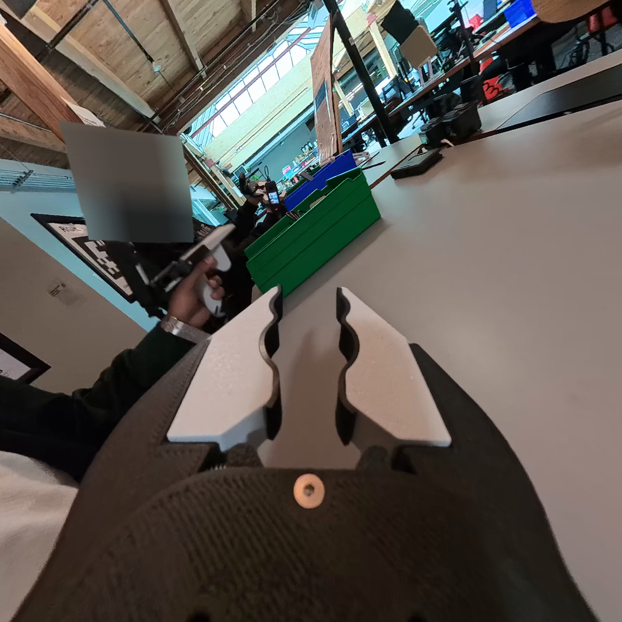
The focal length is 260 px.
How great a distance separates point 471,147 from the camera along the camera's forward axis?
0.50m

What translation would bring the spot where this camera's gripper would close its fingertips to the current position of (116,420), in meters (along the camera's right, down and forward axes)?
(-0.282, 0.173, 0.227)

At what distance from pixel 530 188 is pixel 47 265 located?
15.375 ft

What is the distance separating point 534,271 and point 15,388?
574 mm

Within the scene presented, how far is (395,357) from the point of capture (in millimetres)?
86

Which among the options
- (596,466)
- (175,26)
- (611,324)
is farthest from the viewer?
(175,26)

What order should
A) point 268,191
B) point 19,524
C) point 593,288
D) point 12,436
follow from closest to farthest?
point 593,288 → point 19,524 → point 12,436 → point 268,191

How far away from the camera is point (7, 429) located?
11.41 inches

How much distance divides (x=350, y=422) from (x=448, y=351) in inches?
6.37

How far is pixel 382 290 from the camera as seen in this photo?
1.068 ft

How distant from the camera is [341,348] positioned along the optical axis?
11.7cm

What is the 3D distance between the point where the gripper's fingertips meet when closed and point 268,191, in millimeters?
1159

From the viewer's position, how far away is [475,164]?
433 millimetres

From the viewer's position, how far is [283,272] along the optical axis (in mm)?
506

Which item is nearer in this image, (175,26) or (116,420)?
(116,420)

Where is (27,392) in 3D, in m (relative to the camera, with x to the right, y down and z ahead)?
(-0.363, 0.105, 0.334)

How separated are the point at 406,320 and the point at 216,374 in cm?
21.7

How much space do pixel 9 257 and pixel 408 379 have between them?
4872 mm

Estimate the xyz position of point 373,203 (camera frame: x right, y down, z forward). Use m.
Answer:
(0.120, -0.208, 0.507)

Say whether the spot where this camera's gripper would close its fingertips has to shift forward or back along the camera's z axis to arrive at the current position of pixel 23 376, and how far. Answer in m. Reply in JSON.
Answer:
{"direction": "forward", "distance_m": 0.480}

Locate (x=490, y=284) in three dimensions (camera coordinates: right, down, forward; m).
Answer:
(0.155, -0.022, 0.225)

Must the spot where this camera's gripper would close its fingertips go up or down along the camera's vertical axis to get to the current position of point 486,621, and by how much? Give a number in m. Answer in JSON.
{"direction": "down", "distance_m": 0.058}

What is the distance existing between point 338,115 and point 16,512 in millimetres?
1281

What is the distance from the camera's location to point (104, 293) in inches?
142.02

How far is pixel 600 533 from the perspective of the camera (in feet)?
0.33

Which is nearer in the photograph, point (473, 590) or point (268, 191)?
point (473, 590)

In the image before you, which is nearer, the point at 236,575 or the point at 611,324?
the point at 236,575
